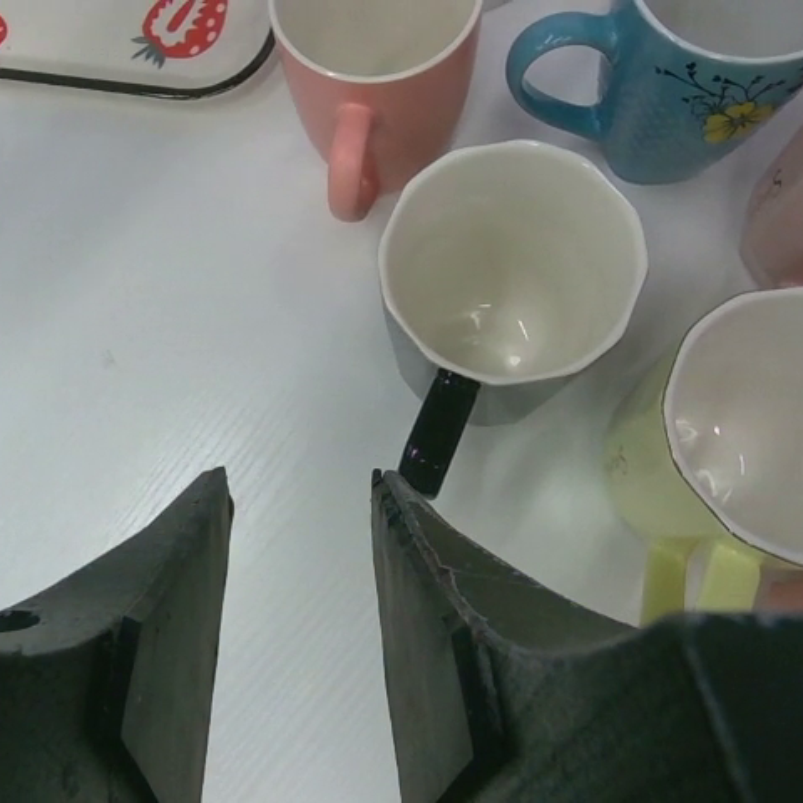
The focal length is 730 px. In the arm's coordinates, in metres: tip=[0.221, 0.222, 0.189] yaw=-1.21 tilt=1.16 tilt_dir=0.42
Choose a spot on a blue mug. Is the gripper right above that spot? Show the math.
Blue mug: at (710, 59)
Where the gripper would land: (356, 549)
Error right in the picture ~ 0.130 m
Error up in the picture ~ 0.156 m
Picture right, in the arm's axes = (cos(yaw), sin(yaw)) = (cos(-1.21), sin(-1.21)) = (0.353, -0.936)
Picture up, in the arm's axes = (-sin(yaw), cos(yaw)) = (0.936, 0.353)
Move = error right * picture right + error up * picture up = 0.130 * (0.353, -0.936) + 0.156 * (0.936, 0.353) = (0.192, -0.067) m
Goal = tip + move = (0.221, 0.222) + (0.192, -0.067) = (0.413, 0.155) m
Length of the move = sqrt(0.192**2 + (-0.067)**2) = 0.203 m
Lined up (within 0.02 m)? 0.203 >= 0.02, so no
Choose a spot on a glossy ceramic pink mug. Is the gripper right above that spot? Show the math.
Glossy ceramic pink mug: at (375, 54)
Where the gripper would land: (356, 549)
Error right in the picture ~ 0.016 m
Error up in the picture ~ 0.212 m
Picture right, in the arm's axes = (cos(yaw), sin(yaw)) = (cos(-1.21), sin(-1.21)) = (0.353, -0.936)
Picture up, in the arm's axes = (-sin(yaw), cos(yaw)) = (0.936, 0.353)
Move = error right * picture right + error up * picture up = 0.016 * (0.353, -0.936) + 0.212 * (0.936, 0.353) = (0.204, 0.060) m
Goal = tip + move = (0.221, 0.222) + (0.204, 0.060) = (0.425, 0.282) m
Length of the move = sqrt(0.204**2 + 0.060**2) = 0.213 m
Lined up (within 0.02 m)? 0.213 >= 0.02, so no
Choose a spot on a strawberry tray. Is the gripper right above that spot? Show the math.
Strawberry tray: at (164, 49)
Where the gripper would land: (356, 549)
Error right in the picture ~ -0.100 m
Error up in the picture ~ 0.270 m
Picture right, in the arm's axes = (cos(yaw), sin(yaw)) = (cos(-1.21), sin(-1.21)) = (0.353, -0.936)
Picture up, in the arm's axes = (-sin(yaw), cos(yaw)) = (0.936, 0.353)
Move = error right * picture right + error up * picture up = -0.100 * (0.353, -0.936) + 0.270 * (0.936, 0.353) = (0.217, 0.189) m
Goal = tip + move = (0.221, 0.222) + (0.217, 0.189) = (0.438, 0.411) m
Length of the move = sqrt(0.217**2 + 0.189**2) = 0.288 m
Lined up (within 0.02 m)? 0.288 >= 0.02, so no
